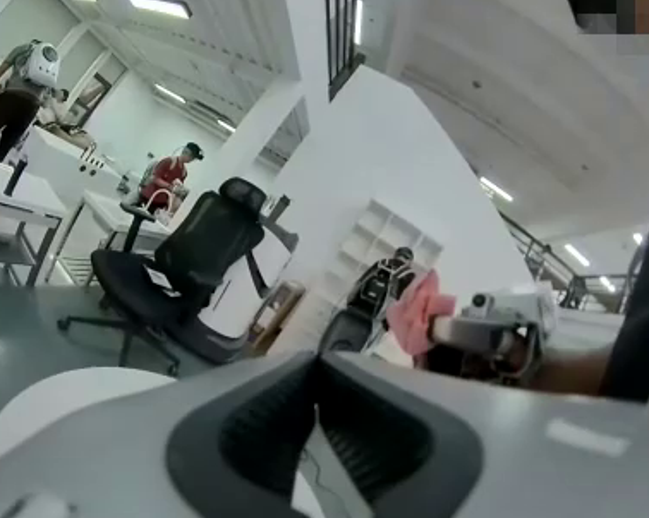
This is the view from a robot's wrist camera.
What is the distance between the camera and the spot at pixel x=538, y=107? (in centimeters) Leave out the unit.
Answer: 377.0
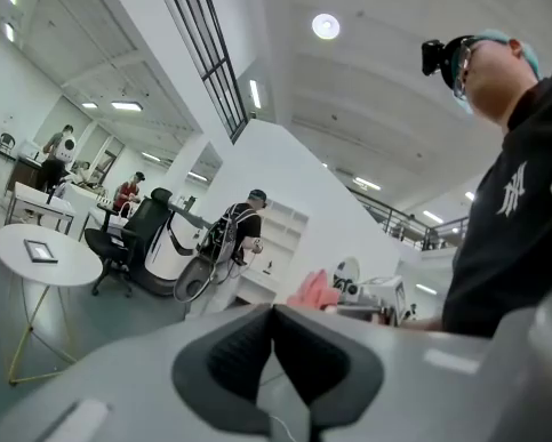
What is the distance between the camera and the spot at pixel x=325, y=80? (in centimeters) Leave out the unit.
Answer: 392.4
